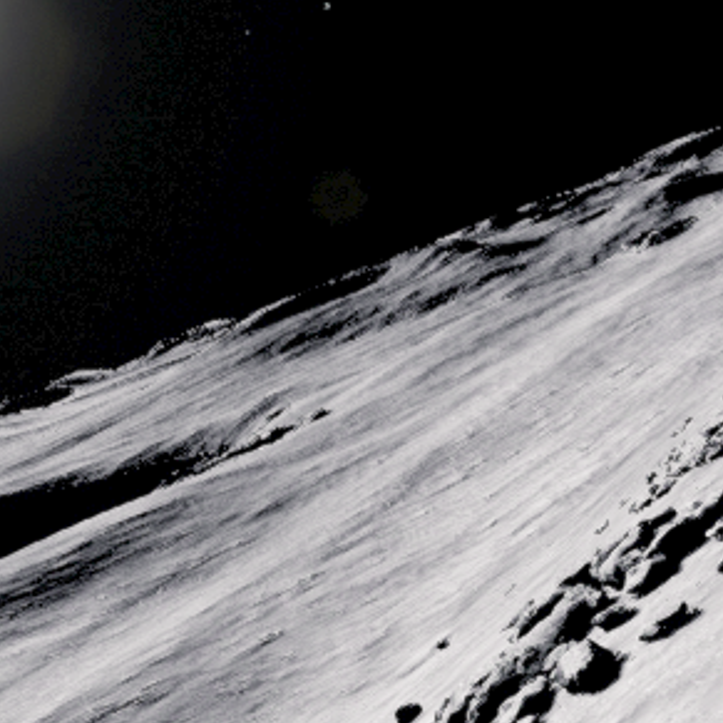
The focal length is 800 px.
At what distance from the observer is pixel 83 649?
46321 millimetres

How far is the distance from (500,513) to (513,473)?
4927mm

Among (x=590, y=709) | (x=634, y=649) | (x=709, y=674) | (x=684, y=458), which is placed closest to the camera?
(x=709, y=674)

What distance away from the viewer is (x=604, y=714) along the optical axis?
9504 mm

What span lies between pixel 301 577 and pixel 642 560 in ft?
86.0

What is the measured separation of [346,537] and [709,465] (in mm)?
25765

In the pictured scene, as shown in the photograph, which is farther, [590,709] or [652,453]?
[652,453]

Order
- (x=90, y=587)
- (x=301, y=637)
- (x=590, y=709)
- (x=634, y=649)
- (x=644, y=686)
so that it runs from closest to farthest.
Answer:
1. (x=644, y=686)
2. (x=590, y=709)
3. (x=634, y=649)
4. (x=301, y=637)
5. (x=90, y=587)

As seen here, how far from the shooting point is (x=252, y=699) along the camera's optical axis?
27.4 meters

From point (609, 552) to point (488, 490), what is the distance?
68.9ft

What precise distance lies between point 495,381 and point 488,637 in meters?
52.7

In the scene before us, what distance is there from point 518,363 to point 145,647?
4555 cm

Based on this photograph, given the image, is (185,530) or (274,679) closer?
(274,679)

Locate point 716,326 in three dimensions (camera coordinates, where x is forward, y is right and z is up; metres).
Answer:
(40.01, 19.04, 1.82)

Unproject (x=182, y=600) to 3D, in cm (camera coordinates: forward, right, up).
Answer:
(4819, -923, -1271)

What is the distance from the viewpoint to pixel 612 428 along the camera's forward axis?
112 feet

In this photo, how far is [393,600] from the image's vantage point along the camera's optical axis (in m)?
29.7

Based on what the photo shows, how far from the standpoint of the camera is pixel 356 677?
25040 mm

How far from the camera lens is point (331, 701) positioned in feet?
79.5

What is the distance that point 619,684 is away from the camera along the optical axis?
1000 cm

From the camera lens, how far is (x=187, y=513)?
71.4 meters

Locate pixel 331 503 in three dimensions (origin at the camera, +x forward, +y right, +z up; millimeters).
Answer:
(54736, -1397, -8918)
